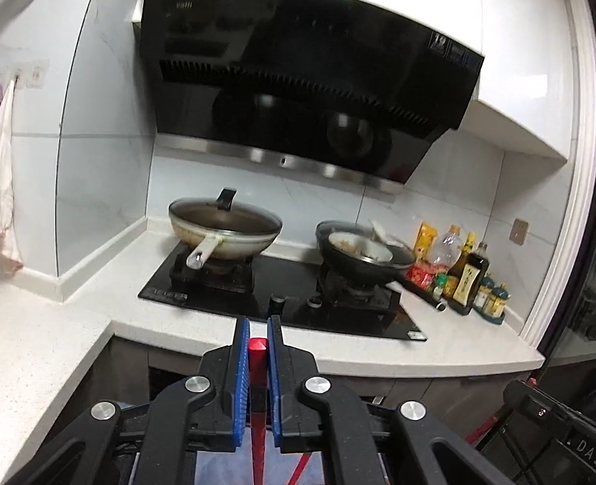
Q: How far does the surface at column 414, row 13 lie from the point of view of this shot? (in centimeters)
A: 58.5 cm from the camera.
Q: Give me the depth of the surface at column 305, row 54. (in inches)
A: Roughly 25.4 in.
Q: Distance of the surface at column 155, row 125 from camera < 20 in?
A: nope
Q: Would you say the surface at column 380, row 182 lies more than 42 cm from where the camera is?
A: yep
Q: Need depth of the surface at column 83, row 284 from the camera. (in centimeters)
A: Roughly 60.7 cm.
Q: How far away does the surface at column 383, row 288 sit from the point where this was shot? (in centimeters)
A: About 94.8 cm from the camera.
